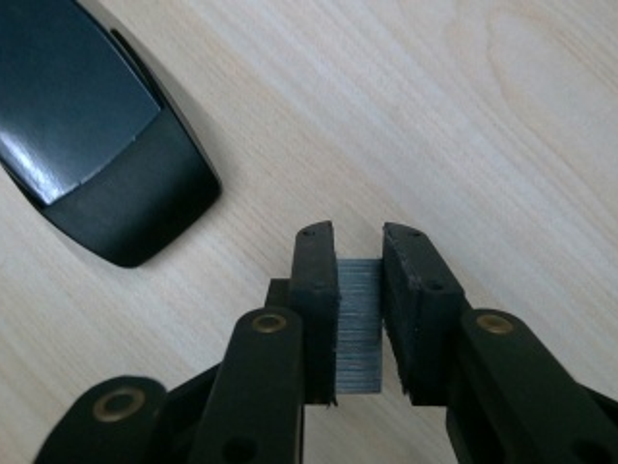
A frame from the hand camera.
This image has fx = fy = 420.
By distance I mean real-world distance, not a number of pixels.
The distance separating pixel [62, 290] and pixel [223, 76] is roughly 3.4 inches.
The camera depth at pixel [223, 76] is 5.5 inches.
The range from the camera to pixel [497, 178] is 5.2 inches.
